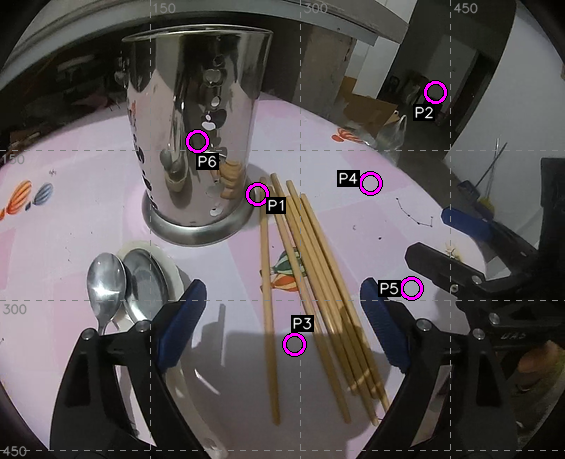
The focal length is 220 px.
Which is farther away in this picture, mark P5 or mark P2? Mark P2.
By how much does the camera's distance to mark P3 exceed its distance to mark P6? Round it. ~3 cm.
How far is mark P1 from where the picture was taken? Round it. ~23 cm.
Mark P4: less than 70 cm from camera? Yes.
